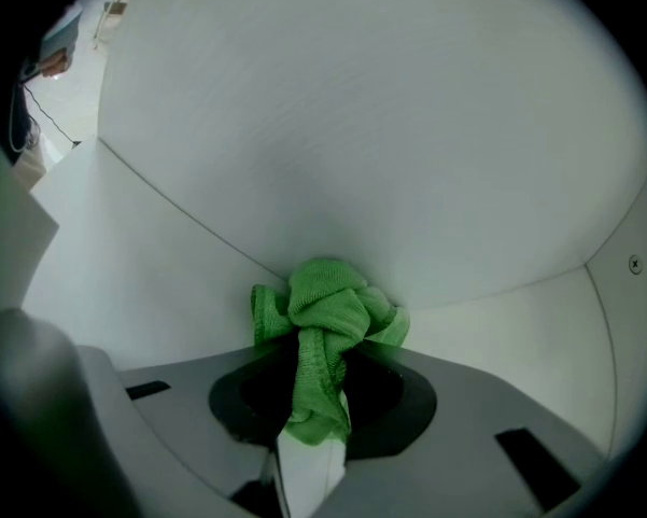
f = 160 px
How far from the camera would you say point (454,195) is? Approximately 50 millimetres
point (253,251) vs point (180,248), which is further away Point (253,251)
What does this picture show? A wrist or gripper camera view shows a crumpled green cloth at the gripper's tip, in front of a large smooth white surface.
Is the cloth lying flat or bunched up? Bunched up
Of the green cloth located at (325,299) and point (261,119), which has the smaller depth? Point (261,119)
